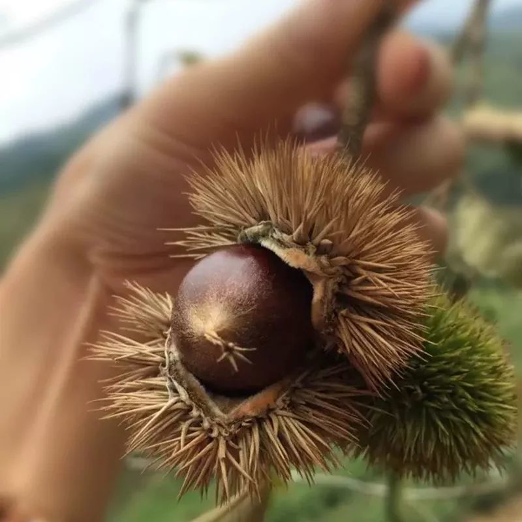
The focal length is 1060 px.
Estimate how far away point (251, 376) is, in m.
0.164
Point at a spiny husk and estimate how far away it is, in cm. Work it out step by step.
Location: (223, 419)
Opposite edges: (92, 357), (346, 451)
Size in pixels = √((346 − 92)² + (451 − 357)²) = 271 px
Real size ≈ 4.3 cm
Distance = focal length × real size / size in pixels = 1060 × 4.3 / 271 = 16.8 cm
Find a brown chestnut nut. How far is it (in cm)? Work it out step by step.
Location: (243, 319)
Opposite edges: (211, 388), (271, 252)
Size in pixels = √((271 − 211)² + (388 − 252)²) = 149 px
Real size ≈ 2.3 cm
Distance = focal length × real size / size in pixels = 1060 × 2.3 / 149 = 16.4 cm
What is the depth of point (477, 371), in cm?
17.8
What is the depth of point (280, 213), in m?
0.169
